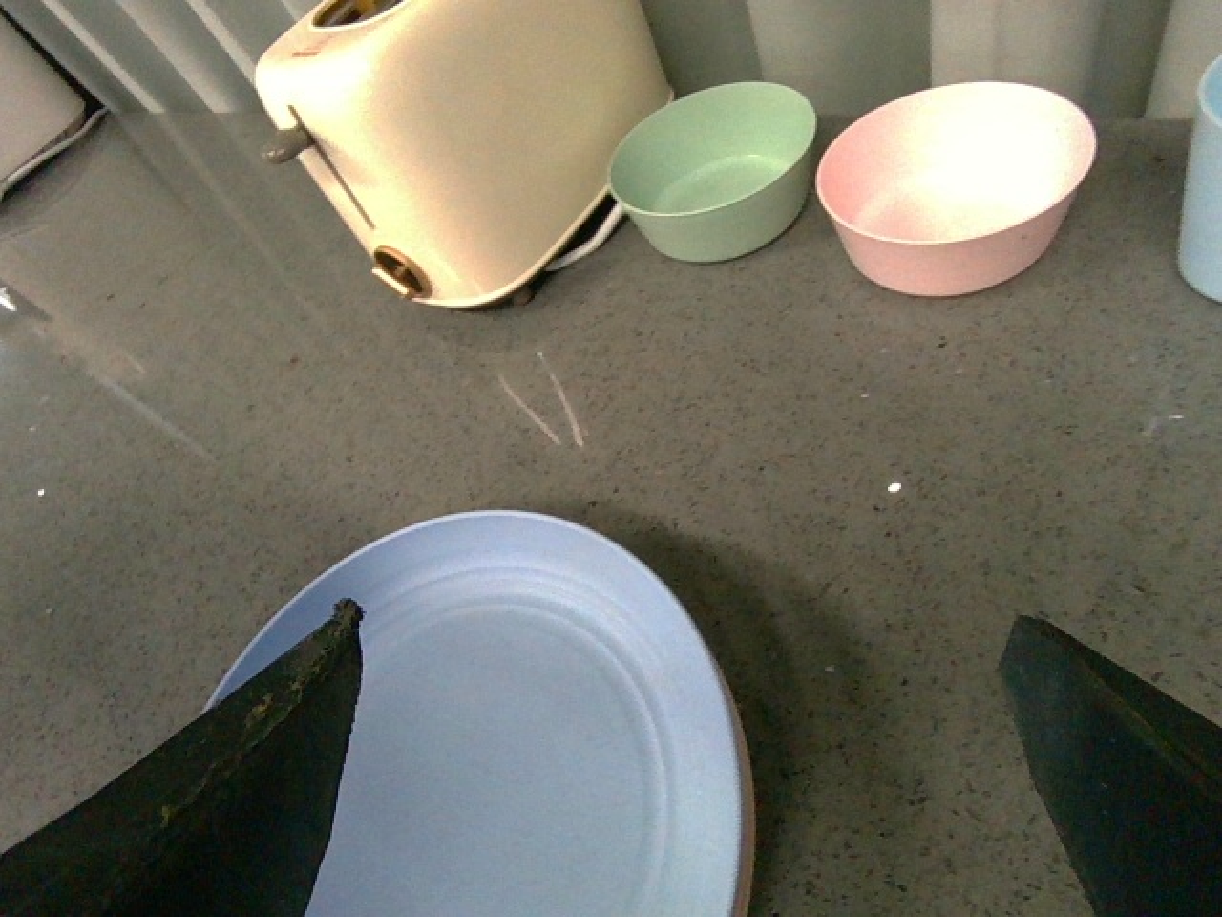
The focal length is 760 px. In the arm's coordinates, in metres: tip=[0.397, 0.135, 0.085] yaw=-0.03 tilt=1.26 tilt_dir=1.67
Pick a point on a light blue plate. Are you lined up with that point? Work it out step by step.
Light blue plate: pixel (545, 763)
Where the gripper would land if lowered straight down: (849, 907)
Error right in the picture: about -0.097 m
Error up in the picture: about 0.048 m
Picture right, in the arm's axes = (cos(yaw), sin(yaw)) = (cos(-0.03), sin(-0.03)) = (1.000, -0.030)
Picture up, in the arm's axes = (-sin(yaw), cos(yaw)) = (0.030, 1.000)
Move = error right * picture right + error up * picture up = -0.097 * (1.000, -0.030) + 0.048 * (0.030, 1.000) = (-0.096, 0.051) m
Goal = tip + move = (0.397, 0.135) + (-0.096, 0.051) = (0.301, 0.186) m
Distance to move = sqrt((-0.096)^2 + 0.051^2) = 0.109 m
Lined up (within 0.02 m)? 0.109 >= 0.02, so no
